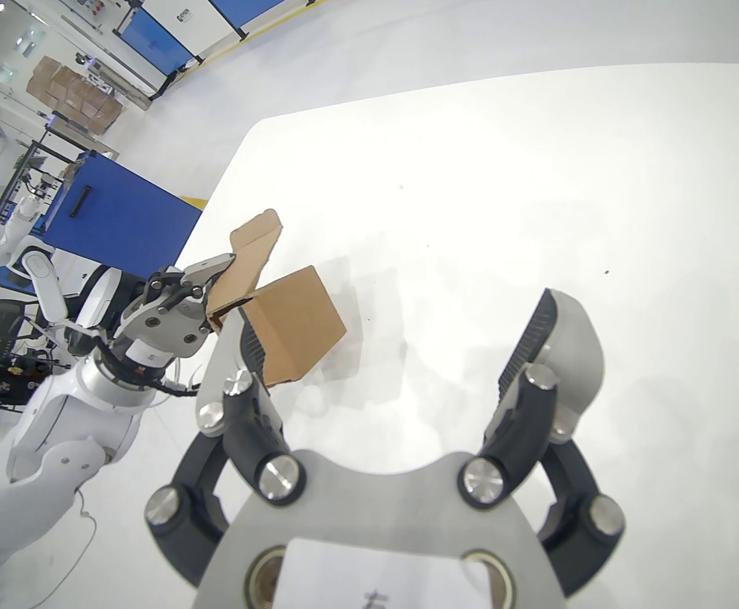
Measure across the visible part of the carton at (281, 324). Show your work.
Physical span ≈ 13.0 cm
Opposite edges: (235, 257), (311, 367)
Span in the image = √((311 − 235)² + (367 − 257)²) = 134 px
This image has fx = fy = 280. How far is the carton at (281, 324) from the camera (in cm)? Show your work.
Depth = focal length × physical span ÷ span in the image = 280 × 13.0 ÷ 134 = 27.2 cm
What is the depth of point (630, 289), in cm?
22.8
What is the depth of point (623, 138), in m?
0.268
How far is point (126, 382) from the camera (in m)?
0.252
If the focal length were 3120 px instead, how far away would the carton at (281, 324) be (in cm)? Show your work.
Depth = focal length × physical span ÷ span in the image = 3120 × 13.0 ÷ 134 = 302.7 cm
